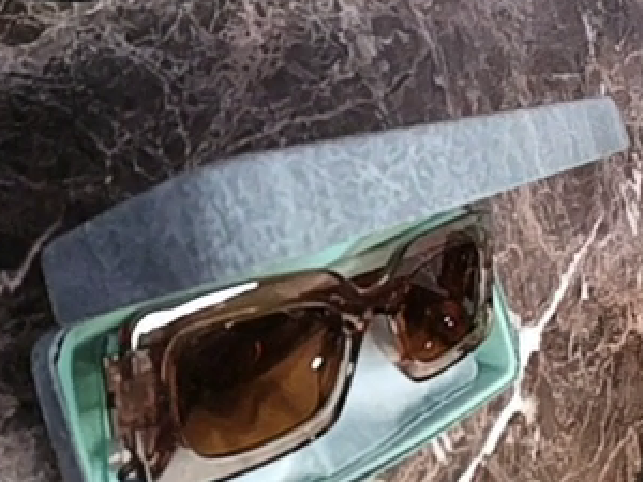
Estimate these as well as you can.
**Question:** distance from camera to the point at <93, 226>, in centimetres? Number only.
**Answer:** 12.2

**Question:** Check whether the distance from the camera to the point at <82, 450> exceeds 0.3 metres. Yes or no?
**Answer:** No

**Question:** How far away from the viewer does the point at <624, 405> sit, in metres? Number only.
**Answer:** 0.341

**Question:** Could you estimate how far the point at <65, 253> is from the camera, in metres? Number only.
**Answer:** 0.131

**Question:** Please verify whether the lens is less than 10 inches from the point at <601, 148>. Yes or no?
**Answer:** Yes

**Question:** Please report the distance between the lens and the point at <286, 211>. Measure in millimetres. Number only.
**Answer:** 106

